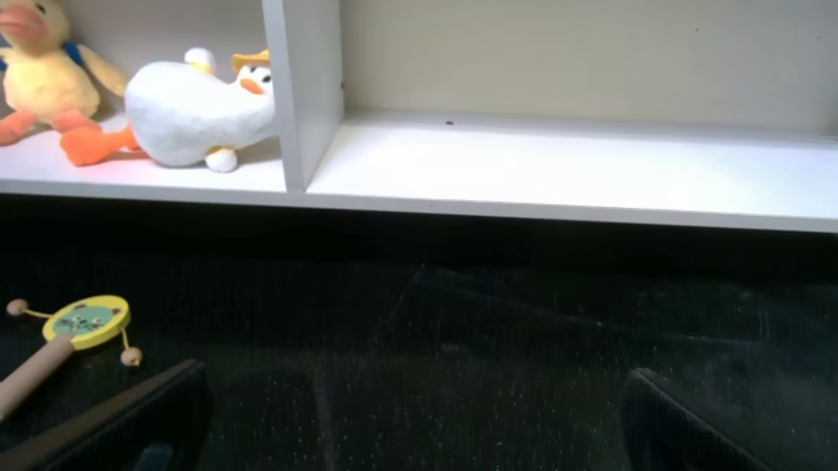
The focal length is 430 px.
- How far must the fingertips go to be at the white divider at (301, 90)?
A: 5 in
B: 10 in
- B
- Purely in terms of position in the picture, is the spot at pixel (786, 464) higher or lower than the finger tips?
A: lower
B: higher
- A
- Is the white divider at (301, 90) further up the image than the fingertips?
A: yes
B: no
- A
